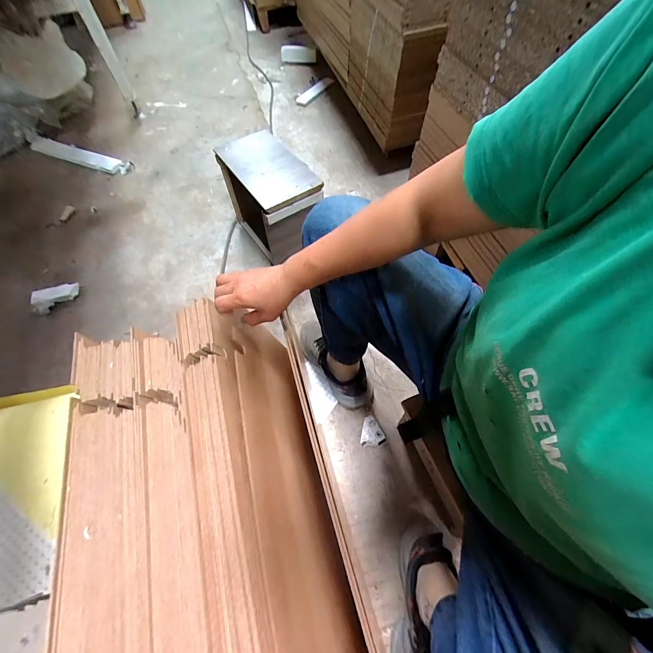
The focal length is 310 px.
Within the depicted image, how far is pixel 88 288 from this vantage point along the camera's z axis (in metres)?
1.015

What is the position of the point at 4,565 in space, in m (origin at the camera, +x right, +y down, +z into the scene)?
(-0.438, 0.325, 0.423)

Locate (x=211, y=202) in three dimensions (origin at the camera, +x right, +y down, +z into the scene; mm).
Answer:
(-442, -476, 1195)

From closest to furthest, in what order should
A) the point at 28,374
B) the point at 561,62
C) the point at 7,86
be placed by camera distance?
1. the point at 561,62
2. the point at 28,374
3. the point at 7,86

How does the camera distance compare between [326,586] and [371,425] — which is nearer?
[326,586]

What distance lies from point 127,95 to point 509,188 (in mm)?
1870

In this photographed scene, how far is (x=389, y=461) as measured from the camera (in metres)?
0.689

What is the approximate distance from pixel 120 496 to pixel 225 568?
0.487 feet

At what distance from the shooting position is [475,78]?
0.552 meters

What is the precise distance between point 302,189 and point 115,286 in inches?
27.08

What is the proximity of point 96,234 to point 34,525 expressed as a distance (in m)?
0.990

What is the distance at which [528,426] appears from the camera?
217 millimetres

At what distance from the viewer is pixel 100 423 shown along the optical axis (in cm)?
40.8

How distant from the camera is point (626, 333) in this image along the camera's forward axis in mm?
158

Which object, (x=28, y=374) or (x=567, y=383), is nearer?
(x=567, y=383)

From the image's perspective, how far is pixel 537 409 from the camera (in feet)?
0.672

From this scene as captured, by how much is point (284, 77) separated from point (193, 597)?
2058 mm

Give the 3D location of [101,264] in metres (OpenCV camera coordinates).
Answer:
(-0.769, -0.212, 1.064)

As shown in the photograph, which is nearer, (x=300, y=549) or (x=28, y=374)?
(x=300, y=549)

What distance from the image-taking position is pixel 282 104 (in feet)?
4.977

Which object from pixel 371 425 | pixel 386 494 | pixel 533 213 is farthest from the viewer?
pixel 371 425

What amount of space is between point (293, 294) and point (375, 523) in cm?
52.4

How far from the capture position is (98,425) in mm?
407
